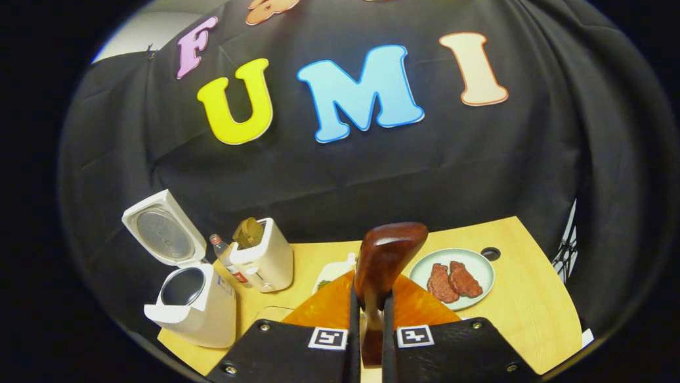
pixel 430,224 range from camera (inches) = 26.5
measured depth of pixel 491,106 (inches) = 18.1
direct distance pixel 386,196–pixel 436,225 (inches) = 8.5
sensor-to-pixel 310,138 distance (inches) = 24.6
pixel 386,196 range from camera (inches) = 26.1
camera-to-pixel 436,225 distance (inches) = 26.4
range to pixel 451,183 (inches) = 23.5
